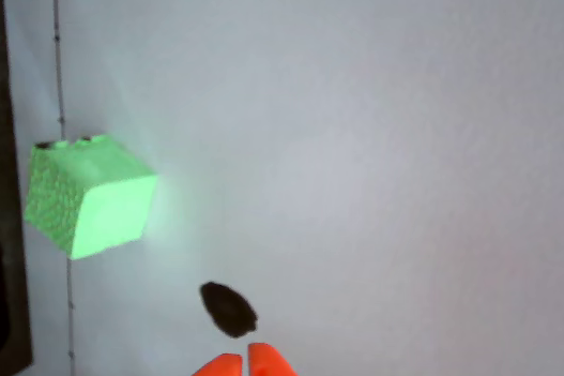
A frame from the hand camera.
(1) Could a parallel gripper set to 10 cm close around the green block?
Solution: yes
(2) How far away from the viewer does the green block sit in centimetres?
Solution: 11 cm
